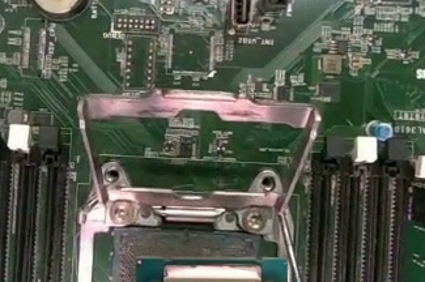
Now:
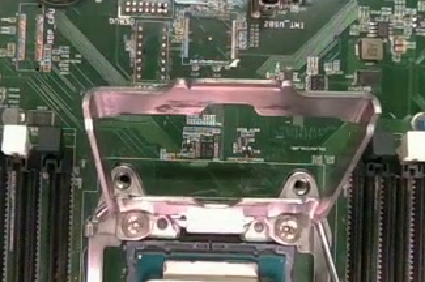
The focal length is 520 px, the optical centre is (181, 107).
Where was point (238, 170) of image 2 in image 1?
[213, 167]
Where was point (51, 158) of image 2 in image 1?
[50, 154]
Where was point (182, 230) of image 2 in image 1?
[162, 219]
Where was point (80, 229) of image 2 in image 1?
[74, 216]
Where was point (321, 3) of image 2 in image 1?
[288, 23]
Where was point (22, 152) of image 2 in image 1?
[25, 147]
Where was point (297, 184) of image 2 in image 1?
[265, 181]
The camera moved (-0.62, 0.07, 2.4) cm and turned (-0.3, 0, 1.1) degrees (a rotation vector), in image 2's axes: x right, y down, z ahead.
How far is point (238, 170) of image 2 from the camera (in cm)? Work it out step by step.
In image 1: (213, 167)
Lens distortion: small
With the camera's turn undone = (213, 167) rotated by (0.3, 0, -1.1) degrees = (214, 164)
Shift in x = 214 - 238 = -24 px
Pixels from centre = 214 - 181 = 33 px
Depth = (focal length × move right - pixels from centre × move ahead) / shift = (520 × (-0.62) - 33 × 2.4) / (-24) = (-322.4 - 79.2) / (-24) = -401.6 / (-24) = 16.7 cm
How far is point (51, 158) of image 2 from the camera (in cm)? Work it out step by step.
In image 1: (50, 154)
Lens distortion: small
With the camera's turn undone = (50, 154) rotated by (0.3, 0, -1.1) degrees = (51, 154)
Shift in y = 154 - 158 = -4 px, too small to triangulate
Depth ≈ 15.3 cm
